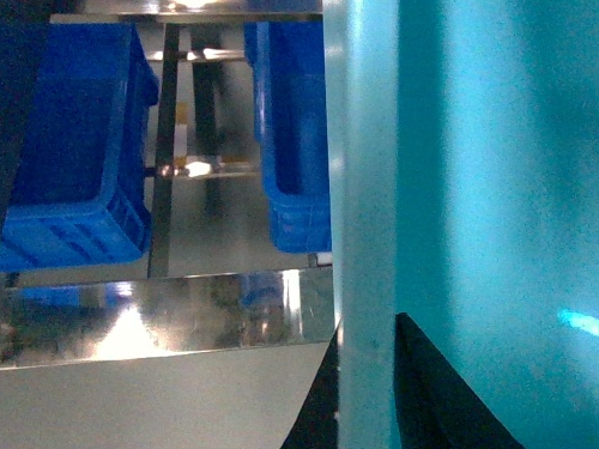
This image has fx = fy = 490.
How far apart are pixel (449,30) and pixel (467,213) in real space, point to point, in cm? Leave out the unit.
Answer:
5.9
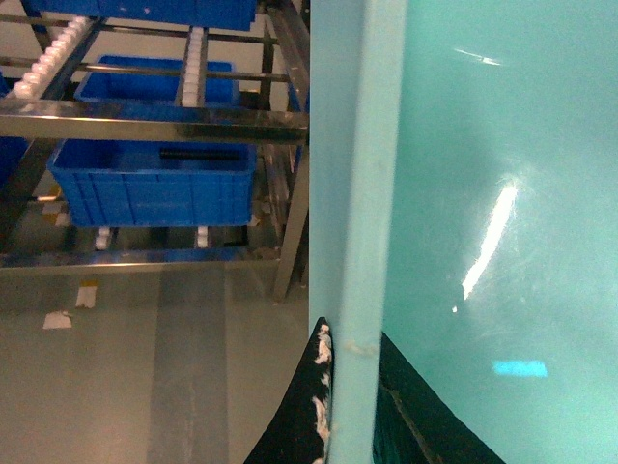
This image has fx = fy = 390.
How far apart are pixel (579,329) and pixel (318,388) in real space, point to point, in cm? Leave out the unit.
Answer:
13.2
